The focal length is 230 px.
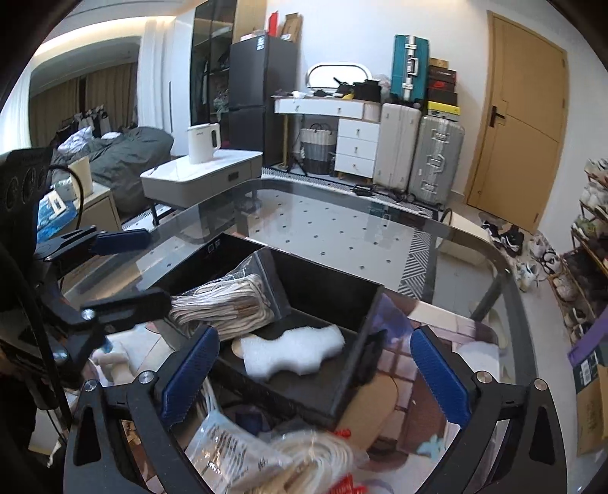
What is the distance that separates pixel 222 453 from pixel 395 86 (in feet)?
6.536

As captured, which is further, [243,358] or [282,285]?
[282,285]

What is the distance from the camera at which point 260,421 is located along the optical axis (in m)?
0.154

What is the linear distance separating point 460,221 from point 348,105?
1242 millimetres

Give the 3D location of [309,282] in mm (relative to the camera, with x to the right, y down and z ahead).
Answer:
(-6, 17, 215)

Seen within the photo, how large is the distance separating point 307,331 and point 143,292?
0.143m

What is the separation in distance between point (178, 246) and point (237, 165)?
3.031 ft

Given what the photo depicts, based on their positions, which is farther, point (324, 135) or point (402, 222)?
point (324, 135)

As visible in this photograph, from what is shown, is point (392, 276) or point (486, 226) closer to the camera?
point (392, 276)

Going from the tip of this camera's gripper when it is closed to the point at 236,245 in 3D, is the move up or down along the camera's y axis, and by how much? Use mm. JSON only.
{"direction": "up", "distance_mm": 55}

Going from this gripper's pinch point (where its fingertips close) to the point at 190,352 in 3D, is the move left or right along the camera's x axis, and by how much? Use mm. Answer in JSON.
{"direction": "left", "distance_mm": 51}

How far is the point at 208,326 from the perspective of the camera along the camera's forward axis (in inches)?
3.87

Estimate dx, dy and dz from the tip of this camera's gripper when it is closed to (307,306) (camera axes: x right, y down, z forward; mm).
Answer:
(-9, 7, 105)

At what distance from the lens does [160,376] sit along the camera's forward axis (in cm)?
6.2

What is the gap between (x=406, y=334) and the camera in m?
0.234

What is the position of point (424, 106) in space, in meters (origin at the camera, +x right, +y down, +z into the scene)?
(0.830, -1.191, 1.336)

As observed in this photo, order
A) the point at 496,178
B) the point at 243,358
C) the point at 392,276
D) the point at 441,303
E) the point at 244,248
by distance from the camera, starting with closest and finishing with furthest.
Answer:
the point at 243,358 → the point at 244,248 → the point at 441,303 → the point at 392,276 → the point at 496,178

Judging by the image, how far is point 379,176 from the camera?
1.751 metres

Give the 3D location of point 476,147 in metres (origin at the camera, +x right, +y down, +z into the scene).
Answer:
(1.463, -1.054, 1.551)

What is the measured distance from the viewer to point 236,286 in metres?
0.197

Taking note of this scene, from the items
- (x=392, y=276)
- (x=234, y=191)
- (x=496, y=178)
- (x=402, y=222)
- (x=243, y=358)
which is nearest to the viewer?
(x=243, y=358)

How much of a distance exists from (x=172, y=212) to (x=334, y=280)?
5.057 ft

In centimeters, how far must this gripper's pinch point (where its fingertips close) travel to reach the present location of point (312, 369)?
7.4

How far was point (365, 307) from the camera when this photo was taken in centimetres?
20.3

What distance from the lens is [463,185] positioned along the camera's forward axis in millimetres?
1822

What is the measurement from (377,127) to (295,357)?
183.4cm

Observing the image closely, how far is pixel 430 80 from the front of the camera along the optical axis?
3.986 ft
